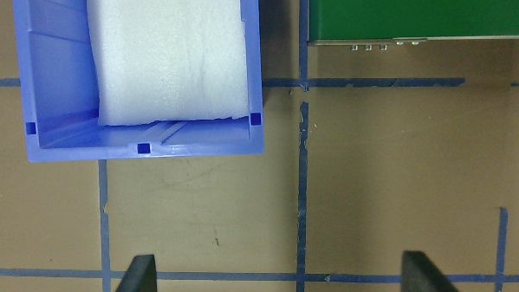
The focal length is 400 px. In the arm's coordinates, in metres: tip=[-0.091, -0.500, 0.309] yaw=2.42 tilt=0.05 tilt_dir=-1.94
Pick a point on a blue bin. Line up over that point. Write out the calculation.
Blue bin: at (55, 61)
Going straight down, the gripper lands at: (261, 149)
Gap right in the image ≈ -0.188 m
Gap up in the image ≈ 0.100 m
Image right, in the arm's axes = (cos(yaw), sin(yaw)) = (cos(2.42), sin(2.42)) = (-0.751, 0.661)
Image up, in the arm's axes = (-sin(yaw), cos(yaw)) = (-0.661, -0.751)
Move = gap right * image right + gap up * image up = -0.188 * (-0.751, 0.661) + 0.100 * (-0.661, -0.751) = (0.075, -0.199) m
Goal = tip + move = (-0.091, -0.500) + (0.075, -0.199) = (-0.016, -0.699) m
Length of the move = sqrt(0.075^2 + (-0.199)^2) = 0.213 m
Lined up to begin with (within 0.02 m)? 0.213 >= 0.02, so no
